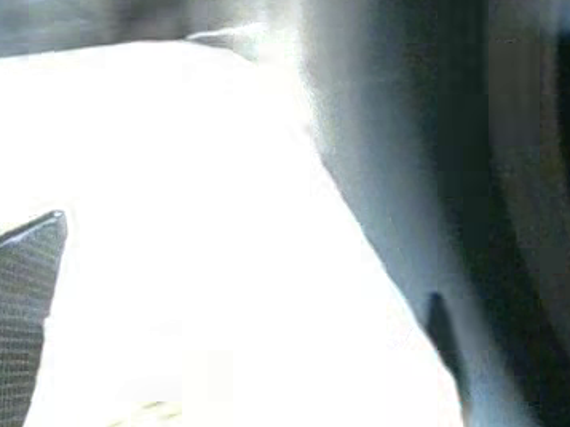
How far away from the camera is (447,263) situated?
0.162 metres

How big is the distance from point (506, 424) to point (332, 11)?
0.110 metres

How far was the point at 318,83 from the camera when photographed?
0.145 meters

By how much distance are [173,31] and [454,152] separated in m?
0.077

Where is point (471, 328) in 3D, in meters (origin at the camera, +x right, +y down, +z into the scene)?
(0.048, 0.030, 0.164)

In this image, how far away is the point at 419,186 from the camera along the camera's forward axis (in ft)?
0.503

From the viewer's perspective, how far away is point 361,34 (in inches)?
5.13

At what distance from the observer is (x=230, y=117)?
0.569ft

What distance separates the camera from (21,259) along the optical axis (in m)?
0.090

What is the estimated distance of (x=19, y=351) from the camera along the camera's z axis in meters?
0.089

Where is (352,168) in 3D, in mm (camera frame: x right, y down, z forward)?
(17, -11, 157)

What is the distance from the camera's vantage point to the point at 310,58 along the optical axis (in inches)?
5.58

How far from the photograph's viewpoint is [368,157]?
5.98 inches

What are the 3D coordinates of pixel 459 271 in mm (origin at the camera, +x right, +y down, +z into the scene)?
(45, 15, 162)

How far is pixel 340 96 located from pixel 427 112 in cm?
2.0
